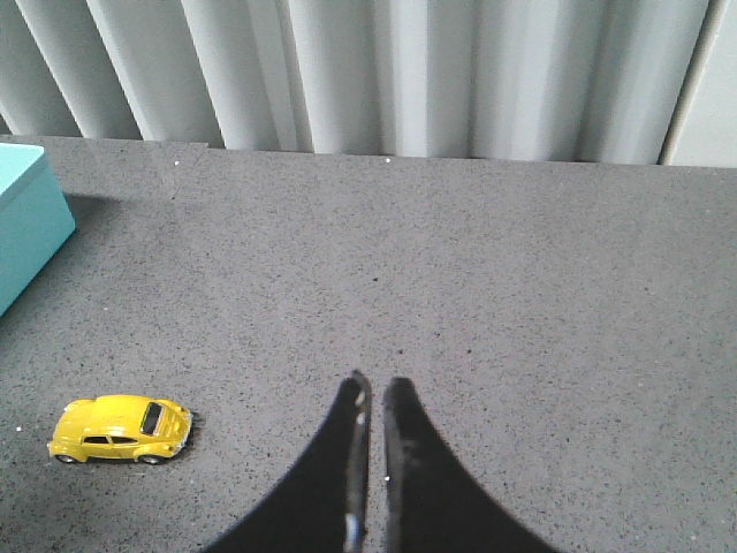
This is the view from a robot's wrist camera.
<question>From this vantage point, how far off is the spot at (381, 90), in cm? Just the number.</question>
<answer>67.1</answer>
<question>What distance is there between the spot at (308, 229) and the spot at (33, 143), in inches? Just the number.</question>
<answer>17.8</answer>
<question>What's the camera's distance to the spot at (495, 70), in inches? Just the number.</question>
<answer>24.5</answer>
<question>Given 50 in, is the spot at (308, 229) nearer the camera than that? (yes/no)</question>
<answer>yes</answer>
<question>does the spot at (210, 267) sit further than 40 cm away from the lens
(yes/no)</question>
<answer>yes</answer>
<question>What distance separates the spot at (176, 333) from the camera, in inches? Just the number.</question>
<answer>20.9</answer>
